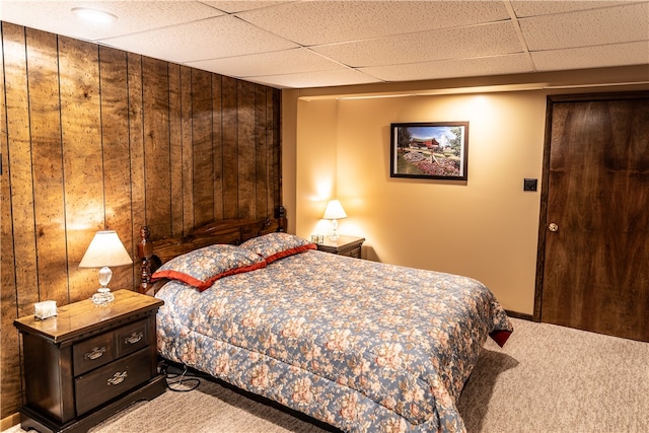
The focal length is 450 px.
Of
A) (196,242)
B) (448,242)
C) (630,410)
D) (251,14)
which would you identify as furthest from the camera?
(448,242)

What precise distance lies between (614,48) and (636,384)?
225 cm

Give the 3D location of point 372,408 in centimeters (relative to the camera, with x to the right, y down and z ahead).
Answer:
(24, 95, 224)

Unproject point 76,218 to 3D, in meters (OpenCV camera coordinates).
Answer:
(-1.59, 0.01, 2.89)

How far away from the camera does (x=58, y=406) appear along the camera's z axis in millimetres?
2443

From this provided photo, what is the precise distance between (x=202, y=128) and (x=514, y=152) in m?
2.84

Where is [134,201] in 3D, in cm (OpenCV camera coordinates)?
(-137, -11, 325)

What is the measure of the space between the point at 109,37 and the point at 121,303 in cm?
163

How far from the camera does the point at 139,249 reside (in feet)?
10.8

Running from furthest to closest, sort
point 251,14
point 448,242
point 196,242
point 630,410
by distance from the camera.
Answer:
point 448,242 > point 196,242 > point 630,410 > point 251,14

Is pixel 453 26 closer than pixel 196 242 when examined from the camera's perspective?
Yes

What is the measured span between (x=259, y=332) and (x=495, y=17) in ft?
6.88

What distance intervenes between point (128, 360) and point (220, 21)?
2055 mm

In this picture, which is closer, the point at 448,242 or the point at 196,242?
the point at 196,242

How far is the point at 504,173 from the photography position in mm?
4301

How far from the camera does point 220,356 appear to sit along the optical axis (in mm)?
2820

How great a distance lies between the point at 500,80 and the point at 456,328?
2114mm

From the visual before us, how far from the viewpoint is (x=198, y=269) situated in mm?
3197

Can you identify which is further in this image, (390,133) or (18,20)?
(390,133)

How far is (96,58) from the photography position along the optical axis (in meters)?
2.93

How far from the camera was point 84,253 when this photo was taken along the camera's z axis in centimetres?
295

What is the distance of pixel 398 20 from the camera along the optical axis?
221 cm

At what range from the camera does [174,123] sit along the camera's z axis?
138 inches
